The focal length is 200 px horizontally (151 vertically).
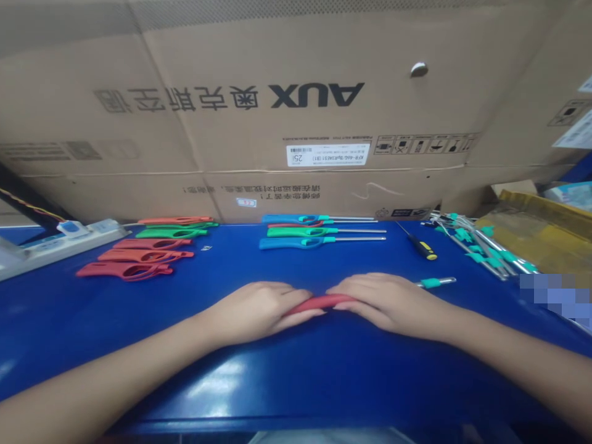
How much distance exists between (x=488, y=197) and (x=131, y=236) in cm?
83.2

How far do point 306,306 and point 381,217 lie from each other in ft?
1.129

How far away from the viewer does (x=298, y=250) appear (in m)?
0.399

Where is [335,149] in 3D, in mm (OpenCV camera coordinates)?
(69, -168, 344)

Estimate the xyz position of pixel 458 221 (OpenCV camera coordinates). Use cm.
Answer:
(36.8, -0.1, 44.4)

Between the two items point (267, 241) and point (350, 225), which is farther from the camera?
point (350, 225)

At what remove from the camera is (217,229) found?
1.527 ft

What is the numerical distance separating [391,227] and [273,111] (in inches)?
15.22

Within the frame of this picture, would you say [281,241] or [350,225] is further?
[350,225]

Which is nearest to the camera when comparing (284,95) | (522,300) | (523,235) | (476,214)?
(284,95)

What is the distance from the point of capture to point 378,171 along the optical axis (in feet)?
1.243

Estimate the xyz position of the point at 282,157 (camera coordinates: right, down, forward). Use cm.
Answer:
(-2.4, -15.6, 35.9)

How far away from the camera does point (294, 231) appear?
0.440 meters

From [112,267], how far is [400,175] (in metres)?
0.577

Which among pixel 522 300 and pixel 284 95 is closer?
pixel 284 95

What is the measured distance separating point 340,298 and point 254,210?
1.042 feet

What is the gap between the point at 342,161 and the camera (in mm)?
363

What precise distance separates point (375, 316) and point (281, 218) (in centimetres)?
30.2

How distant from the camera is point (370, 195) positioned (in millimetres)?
428

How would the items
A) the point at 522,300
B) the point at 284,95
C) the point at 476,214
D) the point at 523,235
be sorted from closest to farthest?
the point at 284,95
the point at 522,300
the point at 523,235
the point at 476,214

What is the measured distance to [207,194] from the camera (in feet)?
1.410

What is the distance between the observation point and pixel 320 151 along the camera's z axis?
1.143ft

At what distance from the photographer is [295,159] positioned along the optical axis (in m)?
0.362
